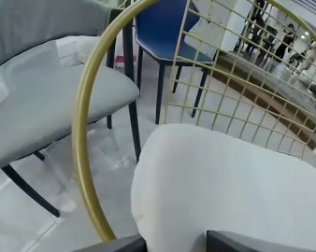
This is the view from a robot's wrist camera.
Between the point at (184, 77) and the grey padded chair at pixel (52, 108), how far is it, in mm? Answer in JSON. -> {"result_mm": 1440}
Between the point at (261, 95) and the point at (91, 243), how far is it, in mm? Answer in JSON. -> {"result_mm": 2003}
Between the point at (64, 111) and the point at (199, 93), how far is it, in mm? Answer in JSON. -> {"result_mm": 833}
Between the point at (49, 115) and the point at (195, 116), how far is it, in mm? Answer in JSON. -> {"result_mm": 952}
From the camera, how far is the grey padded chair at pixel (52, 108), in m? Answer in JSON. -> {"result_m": 0.302}
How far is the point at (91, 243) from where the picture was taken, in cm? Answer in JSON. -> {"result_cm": 40.3}
